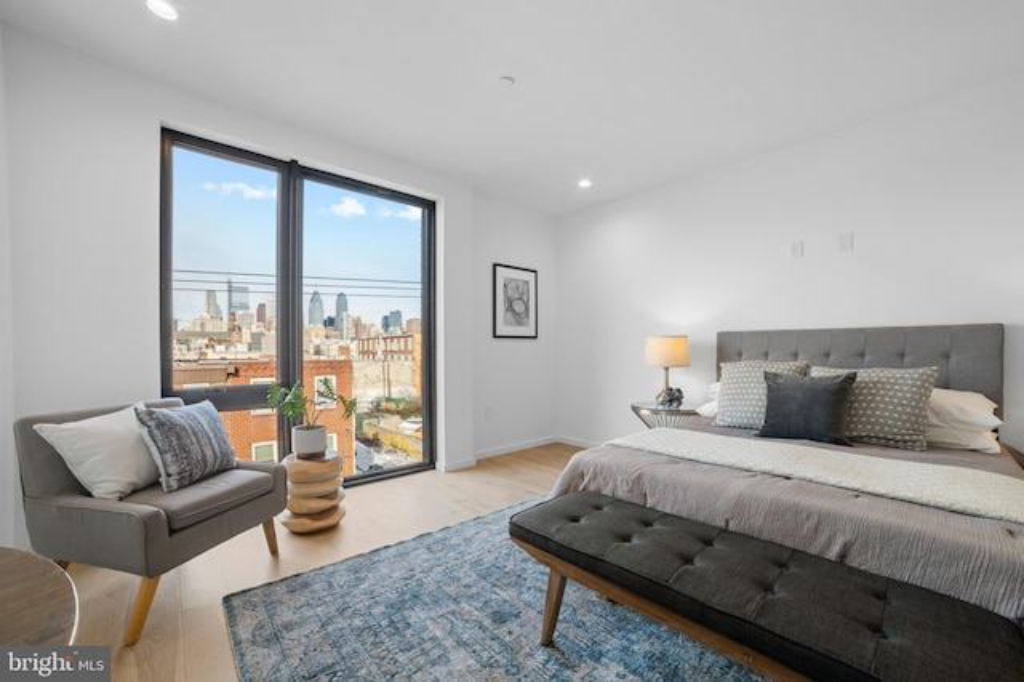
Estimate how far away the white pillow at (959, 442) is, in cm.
223.6
